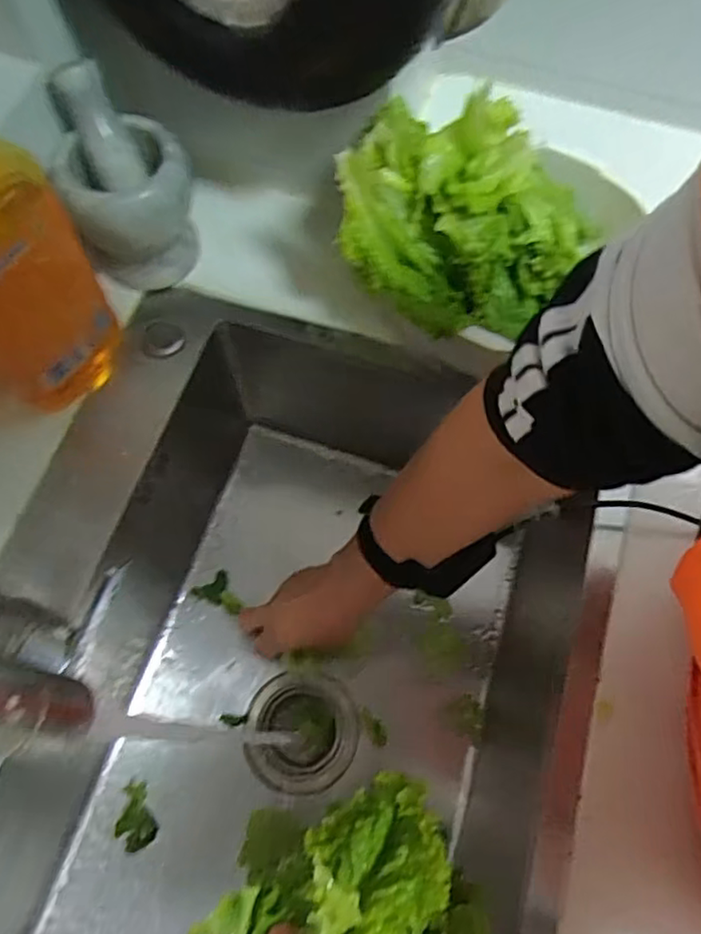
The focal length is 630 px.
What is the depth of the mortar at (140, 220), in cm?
52.5
